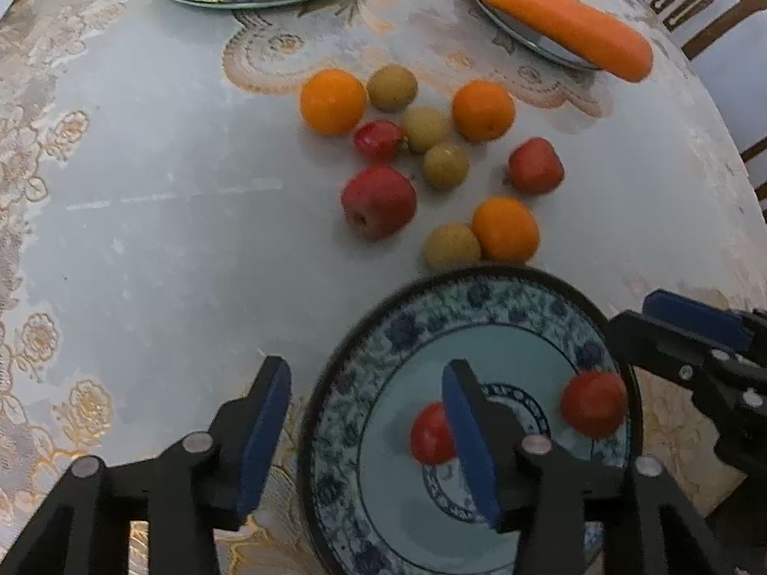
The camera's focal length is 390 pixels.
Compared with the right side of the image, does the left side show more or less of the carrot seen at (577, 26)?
less
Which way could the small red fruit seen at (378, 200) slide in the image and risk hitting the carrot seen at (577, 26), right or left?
right
